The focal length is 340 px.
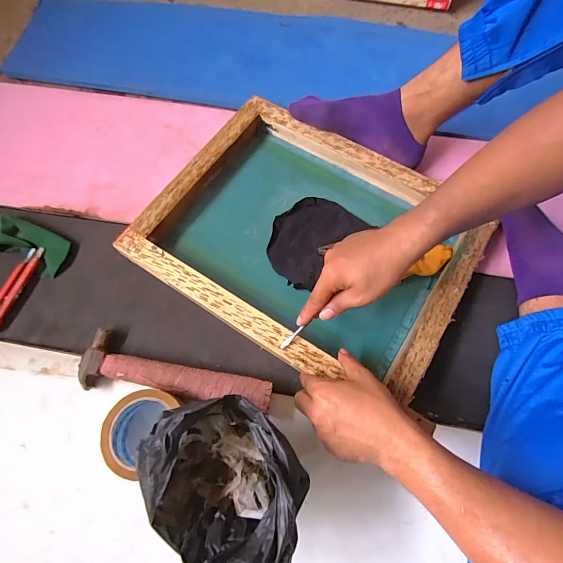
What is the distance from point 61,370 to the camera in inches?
18.48

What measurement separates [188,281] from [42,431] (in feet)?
0.88

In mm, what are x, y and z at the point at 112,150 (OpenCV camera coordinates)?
(-310, -241, 619)

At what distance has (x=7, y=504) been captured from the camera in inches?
16.16

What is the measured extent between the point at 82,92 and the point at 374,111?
550mm

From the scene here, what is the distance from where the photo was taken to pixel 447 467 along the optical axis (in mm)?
311

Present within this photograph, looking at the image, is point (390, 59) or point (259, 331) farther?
point (390, 59)

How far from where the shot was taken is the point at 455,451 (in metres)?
0.44

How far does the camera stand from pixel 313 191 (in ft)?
1.89

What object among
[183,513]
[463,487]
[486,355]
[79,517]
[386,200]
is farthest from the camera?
[386,200]

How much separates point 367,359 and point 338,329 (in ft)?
0.20

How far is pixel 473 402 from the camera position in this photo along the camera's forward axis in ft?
1.55

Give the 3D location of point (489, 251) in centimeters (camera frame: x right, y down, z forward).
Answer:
(33.0, -4.7, 53.4)

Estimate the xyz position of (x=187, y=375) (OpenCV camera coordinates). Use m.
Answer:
(-0.124, 0.125, 0.447)

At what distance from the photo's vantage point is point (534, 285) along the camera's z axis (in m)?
0.48

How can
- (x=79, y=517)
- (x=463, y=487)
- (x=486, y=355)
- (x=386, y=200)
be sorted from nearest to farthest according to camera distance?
(x=463, y=487) → (x=79, y=517) → (x=486, y=355) → (x=386, y=200)

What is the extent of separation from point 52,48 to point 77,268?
531mm

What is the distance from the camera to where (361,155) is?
1.867ft

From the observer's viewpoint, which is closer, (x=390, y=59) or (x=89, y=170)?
(x=89, y=170)

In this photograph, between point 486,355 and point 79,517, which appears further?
point 486,355

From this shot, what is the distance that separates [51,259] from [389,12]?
34.01 inches

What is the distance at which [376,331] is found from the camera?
0.50 m

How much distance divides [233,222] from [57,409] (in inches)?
14.38
